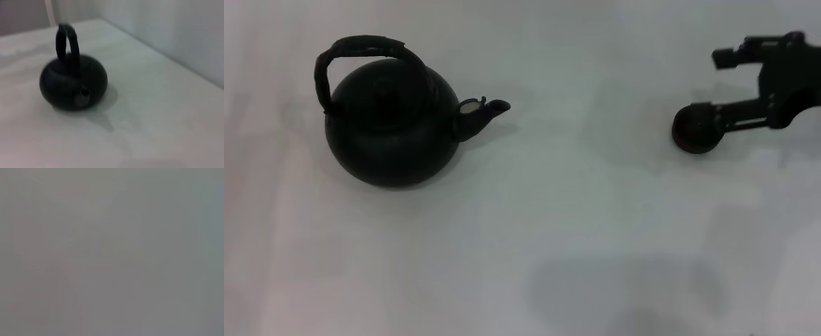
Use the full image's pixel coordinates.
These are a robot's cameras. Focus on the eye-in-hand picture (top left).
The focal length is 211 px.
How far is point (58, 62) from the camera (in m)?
0.386
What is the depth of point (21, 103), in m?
0.439
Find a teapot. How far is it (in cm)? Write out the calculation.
Pixel: (73, 84)
Opposite edges: (50, 61), (107, 82)
Apparent size = sqrt((107 - 50)**2 + (82 - 61)**2) = 61 px
Physical size ~ 11.2 cm
Depth = focal length * physical size / apparent size = 211 * 11.2 / 61 = 38.7 cm
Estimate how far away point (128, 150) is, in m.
0.330
